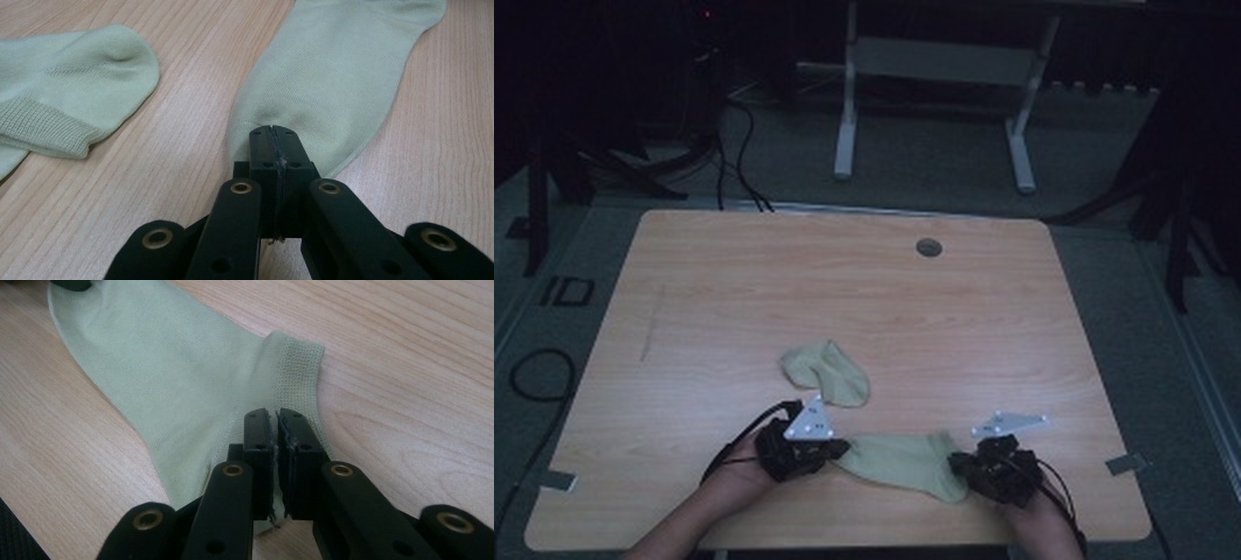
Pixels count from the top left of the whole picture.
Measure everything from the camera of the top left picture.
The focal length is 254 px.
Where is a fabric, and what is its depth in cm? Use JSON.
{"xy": [326, 76], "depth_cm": 13.8}
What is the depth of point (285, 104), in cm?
10.8
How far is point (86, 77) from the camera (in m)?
0.126
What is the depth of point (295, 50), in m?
0.143
